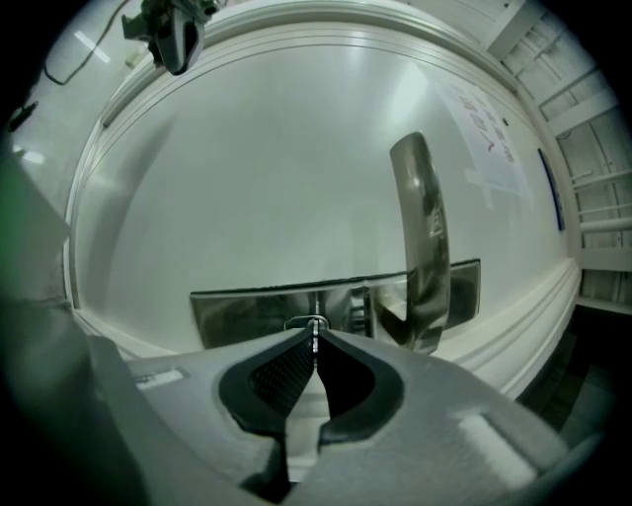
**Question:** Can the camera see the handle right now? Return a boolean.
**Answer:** True

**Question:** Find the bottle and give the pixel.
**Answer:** No bottle visible.

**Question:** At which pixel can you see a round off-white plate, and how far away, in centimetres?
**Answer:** Not in this picture.

